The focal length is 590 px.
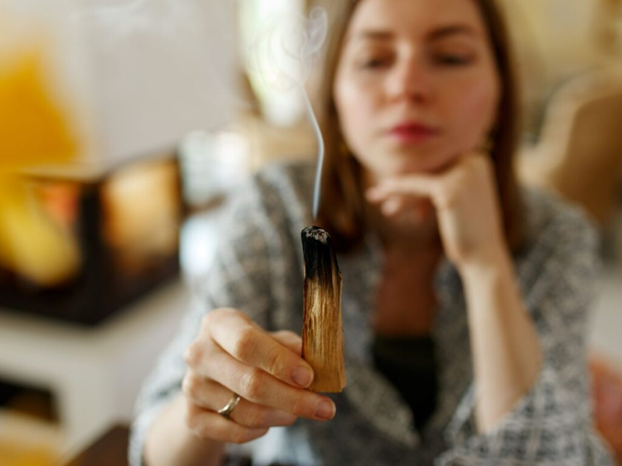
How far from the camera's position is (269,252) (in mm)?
852

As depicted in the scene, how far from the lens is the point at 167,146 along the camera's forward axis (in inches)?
63.1

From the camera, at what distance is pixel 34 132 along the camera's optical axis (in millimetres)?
1267

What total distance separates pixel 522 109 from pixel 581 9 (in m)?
3.40

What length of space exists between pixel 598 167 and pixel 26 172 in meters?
2.49

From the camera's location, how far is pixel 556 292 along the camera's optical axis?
89 centimetres

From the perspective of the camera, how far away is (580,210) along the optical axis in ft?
3.67

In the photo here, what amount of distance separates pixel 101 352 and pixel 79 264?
229mm

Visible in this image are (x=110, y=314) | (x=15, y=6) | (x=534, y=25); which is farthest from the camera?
(x=534, y=25)

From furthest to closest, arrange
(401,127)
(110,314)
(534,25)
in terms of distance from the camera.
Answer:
1. (534,25)
2. (110,314)
3. (401,127)

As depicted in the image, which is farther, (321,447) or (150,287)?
(150,287)

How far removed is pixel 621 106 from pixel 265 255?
2500mm

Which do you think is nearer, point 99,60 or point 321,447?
point 321,447

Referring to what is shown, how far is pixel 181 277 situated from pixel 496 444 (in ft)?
4.69

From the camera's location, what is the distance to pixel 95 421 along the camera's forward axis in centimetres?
148

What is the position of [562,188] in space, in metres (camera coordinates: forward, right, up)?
(2.69, 1.14, 0.20)

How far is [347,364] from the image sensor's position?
82cm

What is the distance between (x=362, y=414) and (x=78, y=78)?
927mm

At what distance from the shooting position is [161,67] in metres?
1.31

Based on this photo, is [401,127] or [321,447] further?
[321,447]

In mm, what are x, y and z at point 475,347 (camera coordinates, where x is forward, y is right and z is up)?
(739, 205, -143)

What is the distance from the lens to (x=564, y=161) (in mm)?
2701

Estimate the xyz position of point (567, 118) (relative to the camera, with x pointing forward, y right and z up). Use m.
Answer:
(2.71, 1.17, 0.52)
